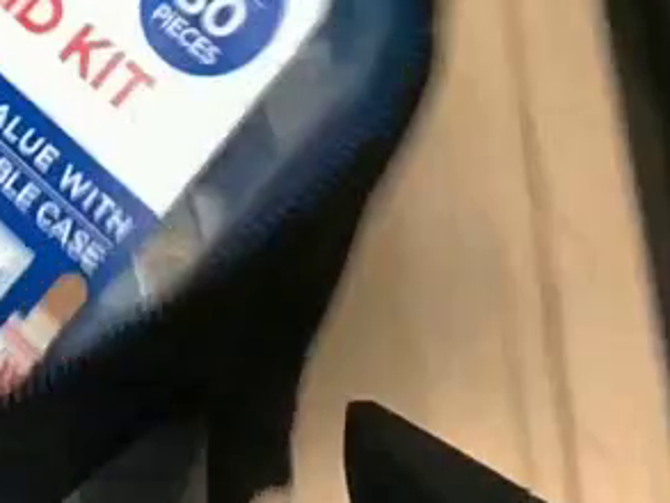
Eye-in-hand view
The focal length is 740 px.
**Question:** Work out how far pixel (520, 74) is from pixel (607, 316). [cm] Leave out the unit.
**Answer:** 6.1

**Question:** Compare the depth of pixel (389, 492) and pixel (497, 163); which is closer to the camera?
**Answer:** pixel (389, 492)

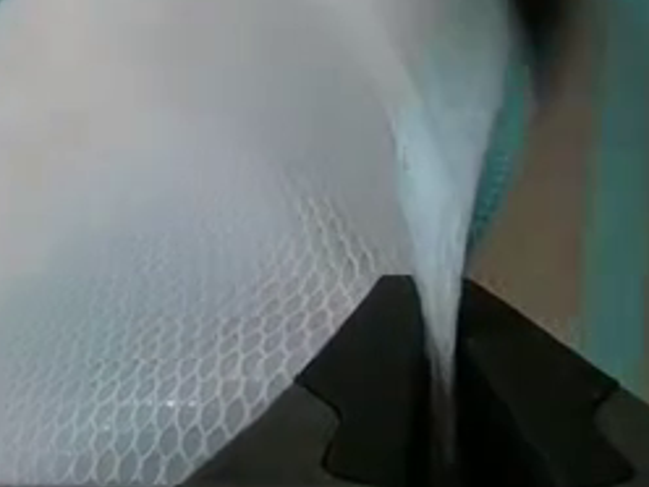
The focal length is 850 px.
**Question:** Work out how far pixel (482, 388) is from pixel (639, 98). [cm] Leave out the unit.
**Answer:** 18.5

